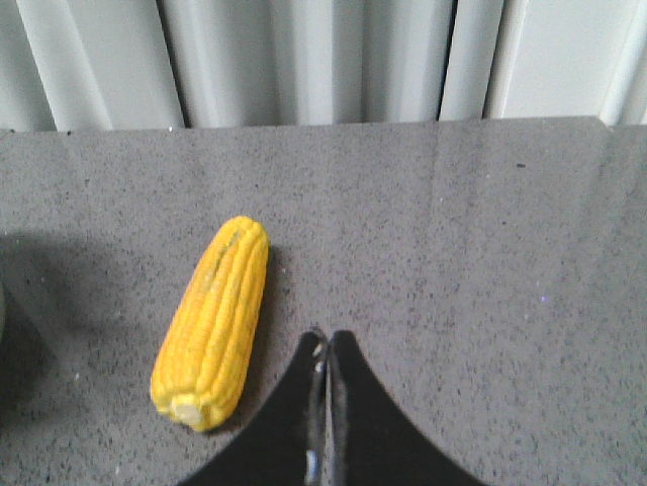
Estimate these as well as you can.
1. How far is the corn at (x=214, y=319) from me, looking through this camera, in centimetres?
28.1
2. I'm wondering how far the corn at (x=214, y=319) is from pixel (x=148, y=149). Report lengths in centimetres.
32.7
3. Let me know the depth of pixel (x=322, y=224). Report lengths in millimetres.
434
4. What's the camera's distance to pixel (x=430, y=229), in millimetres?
424
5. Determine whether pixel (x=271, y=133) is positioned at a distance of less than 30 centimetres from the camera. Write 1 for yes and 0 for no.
0
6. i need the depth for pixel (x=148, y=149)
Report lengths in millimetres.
545
